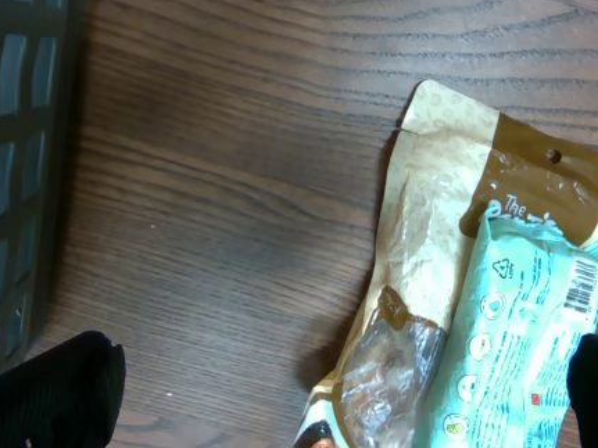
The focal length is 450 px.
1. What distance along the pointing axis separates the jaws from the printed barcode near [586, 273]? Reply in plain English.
10.7 cm along the approach axis.
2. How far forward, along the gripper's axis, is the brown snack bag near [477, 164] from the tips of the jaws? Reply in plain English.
13.0 cm.
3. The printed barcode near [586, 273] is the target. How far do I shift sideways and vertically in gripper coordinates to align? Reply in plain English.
It's 12.3 cm to the right and 5.5 cm down in the gripper's frame.
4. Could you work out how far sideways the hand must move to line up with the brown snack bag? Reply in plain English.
I'd say 7.0 cm to the right.
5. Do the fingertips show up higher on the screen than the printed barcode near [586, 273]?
No.
